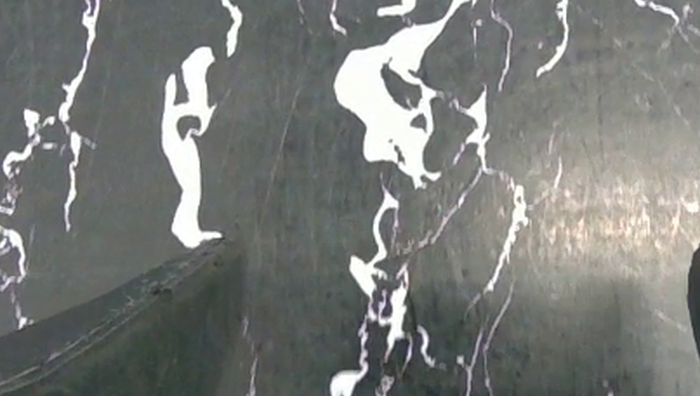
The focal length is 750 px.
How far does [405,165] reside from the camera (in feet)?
0.637

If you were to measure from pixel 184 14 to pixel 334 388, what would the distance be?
0.106 metres

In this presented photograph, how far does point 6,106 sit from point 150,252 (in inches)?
2.24

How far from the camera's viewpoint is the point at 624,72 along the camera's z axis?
0.187 metres

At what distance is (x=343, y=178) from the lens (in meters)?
0.197

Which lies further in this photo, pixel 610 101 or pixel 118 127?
pixel 118 127

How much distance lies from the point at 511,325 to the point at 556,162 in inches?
1.69

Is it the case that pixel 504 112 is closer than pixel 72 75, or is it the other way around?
pixel 504 112

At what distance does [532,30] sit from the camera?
7.59 inches

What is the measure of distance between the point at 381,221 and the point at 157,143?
6.3cm

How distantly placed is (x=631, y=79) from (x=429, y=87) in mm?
53

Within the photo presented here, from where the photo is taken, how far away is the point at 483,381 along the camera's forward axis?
7.23 inches

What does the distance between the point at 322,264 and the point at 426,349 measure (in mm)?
34

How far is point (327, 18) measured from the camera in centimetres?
20.3

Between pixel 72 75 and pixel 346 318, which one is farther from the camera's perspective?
pixel 72 75

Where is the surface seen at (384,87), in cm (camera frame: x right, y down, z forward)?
(1.0, -2.9, 19.8)

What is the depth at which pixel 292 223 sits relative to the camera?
197mm

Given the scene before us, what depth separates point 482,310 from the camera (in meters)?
0.186

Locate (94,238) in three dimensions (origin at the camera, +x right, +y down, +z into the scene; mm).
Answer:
(-64, 10, 206)

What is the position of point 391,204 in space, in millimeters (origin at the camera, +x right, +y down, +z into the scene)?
(11, 1, 193)

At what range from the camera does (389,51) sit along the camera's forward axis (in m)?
0.199
